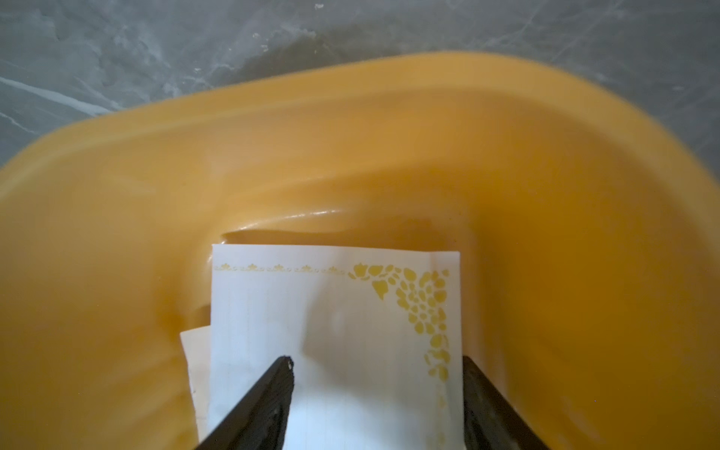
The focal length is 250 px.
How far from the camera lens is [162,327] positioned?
0.10 m

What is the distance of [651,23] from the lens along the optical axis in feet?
0.33

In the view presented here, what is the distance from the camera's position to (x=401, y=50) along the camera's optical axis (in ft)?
0.38

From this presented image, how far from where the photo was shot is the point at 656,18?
0.10 metres

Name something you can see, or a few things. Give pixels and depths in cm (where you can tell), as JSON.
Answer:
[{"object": "storage box", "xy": [351, 117]}, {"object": "stationery paper", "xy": [334, 330], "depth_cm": 9.7}]

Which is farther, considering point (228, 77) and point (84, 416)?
point (228, 77)

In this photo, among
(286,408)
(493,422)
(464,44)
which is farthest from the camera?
(464,44)

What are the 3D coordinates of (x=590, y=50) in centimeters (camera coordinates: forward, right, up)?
(10.3, 9.1, 6.7)

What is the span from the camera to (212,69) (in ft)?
0.42

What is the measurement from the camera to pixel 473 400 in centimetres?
7.8

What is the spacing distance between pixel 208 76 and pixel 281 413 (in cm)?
14.7

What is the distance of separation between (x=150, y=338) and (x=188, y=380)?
0.02m

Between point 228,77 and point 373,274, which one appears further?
point 228,77

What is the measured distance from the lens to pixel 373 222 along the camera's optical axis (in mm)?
101

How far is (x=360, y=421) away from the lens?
9.5cm

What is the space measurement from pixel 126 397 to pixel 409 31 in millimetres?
180

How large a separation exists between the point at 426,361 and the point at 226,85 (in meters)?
0.15

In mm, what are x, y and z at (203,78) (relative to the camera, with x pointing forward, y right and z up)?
(129, -84, 71)
